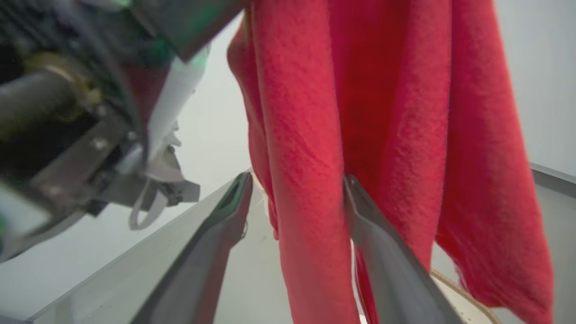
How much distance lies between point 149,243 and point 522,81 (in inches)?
45.87

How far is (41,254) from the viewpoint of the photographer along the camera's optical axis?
1.545 ft

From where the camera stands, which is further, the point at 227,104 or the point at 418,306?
the point at 227,104

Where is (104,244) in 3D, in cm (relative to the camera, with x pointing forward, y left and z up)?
(64.0, 54.5, -24.9)

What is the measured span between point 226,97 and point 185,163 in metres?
0.244

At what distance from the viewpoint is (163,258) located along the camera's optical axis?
692 millimetres

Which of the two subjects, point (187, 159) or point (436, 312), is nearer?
point (436, 312)

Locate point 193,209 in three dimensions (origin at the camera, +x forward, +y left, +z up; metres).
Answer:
(0.794, 0.339, -0.176)

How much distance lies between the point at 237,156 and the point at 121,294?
538mm

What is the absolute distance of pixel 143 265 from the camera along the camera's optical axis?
0.685m

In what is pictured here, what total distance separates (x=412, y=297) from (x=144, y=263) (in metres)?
0.848

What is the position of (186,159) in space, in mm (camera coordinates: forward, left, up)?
(697, 319, 3)

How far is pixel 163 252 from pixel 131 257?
0.109 meters

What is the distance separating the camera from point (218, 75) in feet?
2.110

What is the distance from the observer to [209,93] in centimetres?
65.0

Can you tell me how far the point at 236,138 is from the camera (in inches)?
30.55

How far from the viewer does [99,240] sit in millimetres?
621

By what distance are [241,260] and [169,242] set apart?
12.12 inches

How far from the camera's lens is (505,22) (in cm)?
48.1

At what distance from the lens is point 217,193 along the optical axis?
2.785 feet
